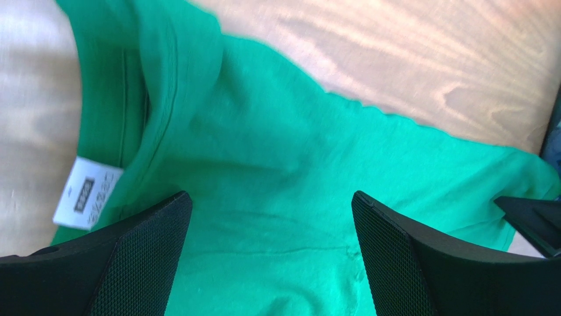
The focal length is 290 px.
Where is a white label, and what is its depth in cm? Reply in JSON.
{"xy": [94, 177], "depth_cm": 12.8}
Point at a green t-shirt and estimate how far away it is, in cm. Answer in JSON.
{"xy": [238, 136], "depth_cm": 15.8}
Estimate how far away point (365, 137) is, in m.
0.213
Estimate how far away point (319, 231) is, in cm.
21.4
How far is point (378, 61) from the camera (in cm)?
21.2
